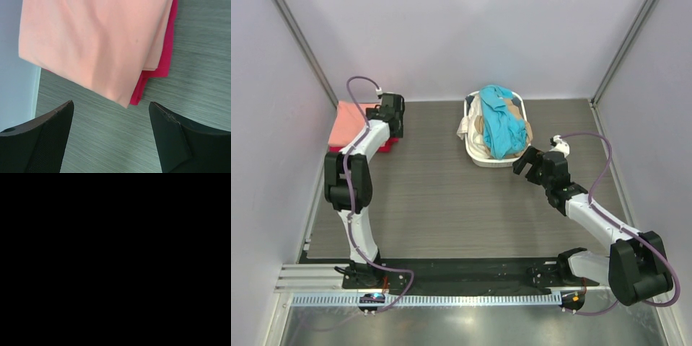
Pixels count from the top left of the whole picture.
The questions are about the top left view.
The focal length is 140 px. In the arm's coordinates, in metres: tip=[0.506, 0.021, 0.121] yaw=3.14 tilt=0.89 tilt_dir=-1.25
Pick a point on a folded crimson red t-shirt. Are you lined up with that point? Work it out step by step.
Folded crimson red t-shirt: pixel (163, 59)
Where the gripper would land if it went straight down: (126, 98)
Gap right in the picture ≈ 0.047 m
Gap up in the picture ≈ 0.055 m
Picture right, in the arm's axes = (cos(yaw), sin(yaw)) = (cos(3.14), sin(3.14)) = (-1.000, 0.002)
Picture up, in the arm's axes = (-sin(yaw), cos(yaw)) = (-0.002, -1.000)
Move = gap right × picture right + gap up × picture up = 0.047 × (-1.000, 0.002) + 0.055 × (-0.002, -1.000) = (-0.047, -0.055) m
New position = tip + move = (0.506, 0.021) + (-0.047, -0.055) = (0.459, -0.034) m
Distance to move = √((-0.047)² + (-0.055)²) = 0.072 m
Lined up (within 0.02 m)? 0.072 ≥ 0.02, so no
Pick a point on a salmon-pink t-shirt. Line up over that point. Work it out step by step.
Salmon-pink t-shirt: pixel (97, 40)
Where the gripper would land if it went straight down: (126, 98)
Gap right in the picture ≈ -0.036 m
Gap up in the picture ≈ 0.080 m
Picture right, in the arm's axes = (cos(yaw), sin(yaw)) = (cos(3.14), sin(3.14)) = (-1.000, 0.002)
Picture up, in the arm's axes = (-sin(yaw), cos(yaw)) = (-0.002, -1.000)
Move = gap right × picture right + gap up × picture up = -0.036 × (-1.000, 0.002) + 0.080 × (-0.002, -1.000) = (0.036, -0.080) m
New position = tip + move = (0.506, 0.021) + (0.036, -0.080) = (0.542, -0.059) m
Distance to move = √(0.036² + (-0.080)²) = 0.088 m
Lined up already (within 0.02 m)? 0.088 ≥ 0.02, so no
